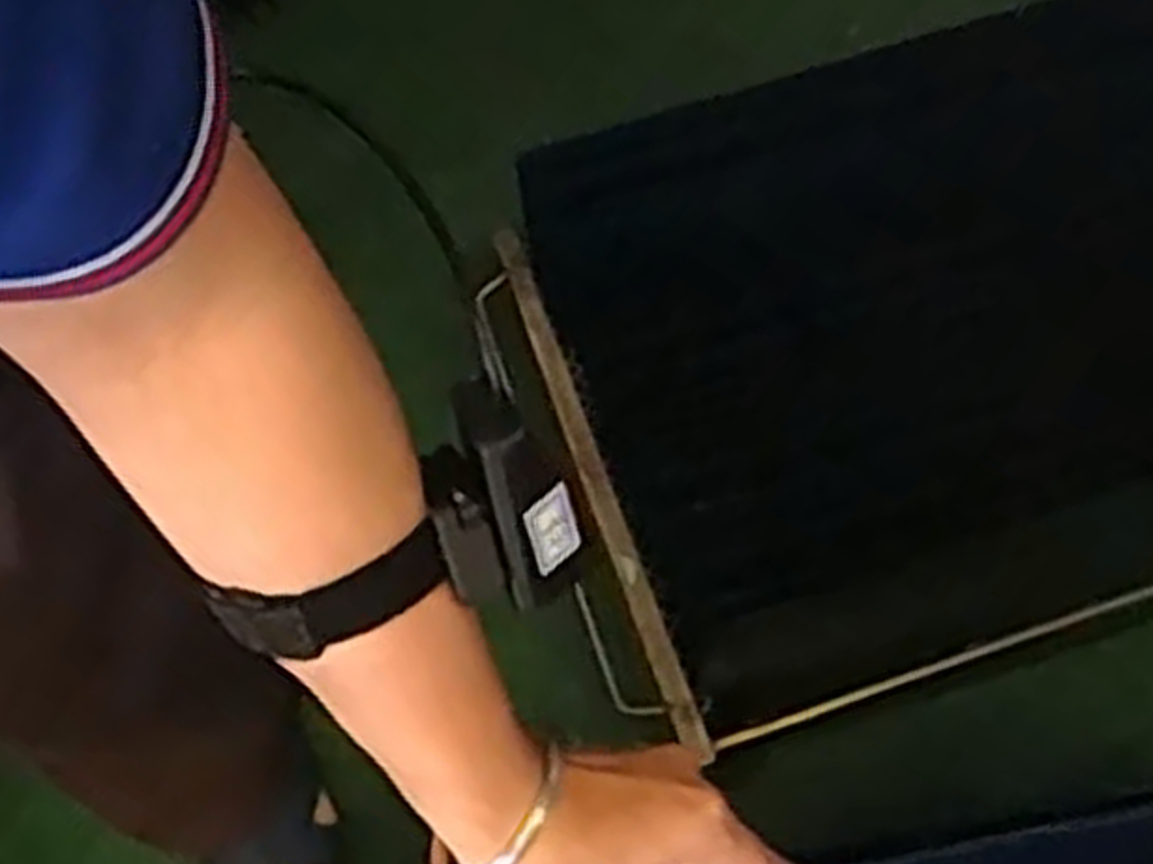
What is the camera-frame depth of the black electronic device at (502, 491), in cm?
40.3
